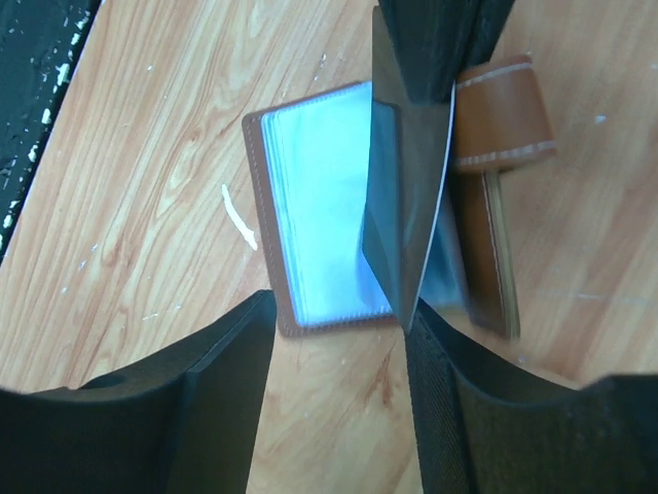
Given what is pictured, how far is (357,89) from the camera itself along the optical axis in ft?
0.616

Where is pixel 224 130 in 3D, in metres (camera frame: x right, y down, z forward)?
(-0.049, -0.055, 0.210)

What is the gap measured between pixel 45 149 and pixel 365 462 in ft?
0.722

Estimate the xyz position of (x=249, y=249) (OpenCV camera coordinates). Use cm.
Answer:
(-3.7, 0.1, 20.9)

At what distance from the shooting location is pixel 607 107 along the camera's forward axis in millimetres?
173

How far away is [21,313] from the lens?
237 mm

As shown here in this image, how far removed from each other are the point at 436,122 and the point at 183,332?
0.166 m

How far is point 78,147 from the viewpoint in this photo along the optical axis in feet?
0.746

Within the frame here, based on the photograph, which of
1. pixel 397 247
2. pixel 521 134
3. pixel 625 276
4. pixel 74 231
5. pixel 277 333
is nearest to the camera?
pixel 521 134

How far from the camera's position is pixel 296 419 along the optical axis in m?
0.205

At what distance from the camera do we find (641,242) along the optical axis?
0.562 feet

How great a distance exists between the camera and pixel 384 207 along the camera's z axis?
139 mm

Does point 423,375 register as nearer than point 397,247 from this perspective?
Yes

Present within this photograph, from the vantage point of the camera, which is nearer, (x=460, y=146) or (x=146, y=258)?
(x=460, y=146)

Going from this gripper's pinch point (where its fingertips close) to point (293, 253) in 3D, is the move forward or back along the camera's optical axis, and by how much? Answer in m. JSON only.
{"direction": "forward", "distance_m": 0.048}

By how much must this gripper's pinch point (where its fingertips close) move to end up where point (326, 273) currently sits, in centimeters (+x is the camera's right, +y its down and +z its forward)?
(-0.3, -0.7, 4.3)

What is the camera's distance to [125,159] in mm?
222

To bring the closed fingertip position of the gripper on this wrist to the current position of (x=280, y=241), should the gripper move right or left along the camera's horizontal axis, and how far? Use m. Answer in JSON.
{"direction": "left", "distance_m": 0.024}

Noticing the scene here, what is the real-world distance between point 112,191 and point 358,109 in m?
0.129

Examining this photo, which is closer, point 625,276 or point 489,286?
point 489,286

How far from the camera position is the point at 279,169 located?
196 mm

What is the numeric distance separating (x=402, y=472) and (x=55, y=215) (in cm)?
21.1

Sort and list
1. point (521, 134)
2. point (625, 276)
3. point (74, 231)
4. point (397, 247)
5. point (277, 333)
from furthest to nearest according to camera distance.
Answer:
point (74, 231), point (277, 333), point (625, 276), point (397, 247), point (521, 134)

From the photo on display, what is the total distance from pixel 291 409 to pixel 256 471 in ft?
0.117

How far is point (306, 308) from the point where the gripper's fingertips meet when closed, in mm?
50

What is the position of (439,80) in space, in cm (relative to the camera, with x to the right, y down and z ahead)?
(2.4, -3.5, 9.2)

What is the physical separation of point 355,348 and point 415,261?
0.298 ft
